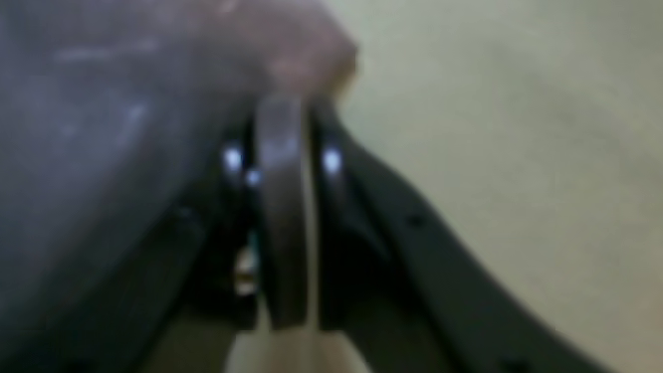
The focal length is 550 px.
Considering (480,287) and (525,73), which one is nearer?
(480,287)

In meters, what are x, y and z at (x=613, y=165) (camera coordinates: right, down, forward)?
(0.074, -0.006, 0.147)

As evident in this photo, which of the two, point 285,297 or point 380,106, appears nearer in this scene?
point 285,297

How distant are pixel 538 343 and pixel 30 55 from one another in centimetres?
13.3

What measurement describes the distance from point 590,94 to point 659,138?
0.068ft

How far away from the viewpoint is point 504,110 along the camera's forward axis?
14.8 cm

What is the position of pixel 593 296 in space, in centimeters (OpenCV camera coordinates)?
(6.9, 2.9, 14.8)

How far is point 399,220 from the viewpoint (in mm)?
84

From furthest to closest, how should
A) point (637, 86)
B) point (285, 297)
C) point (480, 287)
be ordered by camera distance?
1. point (637, 86)
2. point (285, 297)
3. point (480, 287)

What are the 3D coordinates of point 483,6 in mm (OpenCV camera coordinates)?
(40, -48, 148)

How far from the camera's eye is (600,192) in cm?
14.7

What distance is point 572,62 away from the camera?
148mm

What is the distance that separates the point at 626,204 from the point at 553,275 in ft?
0.086

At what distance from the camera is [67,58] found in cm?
13.5

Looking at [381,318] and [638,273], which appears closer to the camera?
[381,318]

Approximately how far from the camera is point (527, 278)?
14.8cm

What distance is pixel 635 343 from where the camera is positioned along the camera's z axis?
0.147 metres

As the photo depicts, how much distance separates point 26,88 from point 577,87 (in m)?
0.143

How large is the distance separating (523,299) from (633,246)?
32 mm

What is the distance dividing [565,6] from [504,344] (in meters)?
0.116

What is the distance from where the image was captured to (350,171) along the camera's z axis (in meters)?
0.096

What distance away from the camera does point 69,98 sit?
13.5cm

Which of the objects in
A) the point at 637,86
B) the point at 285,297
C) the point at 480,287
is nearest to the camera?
the point at 480,287
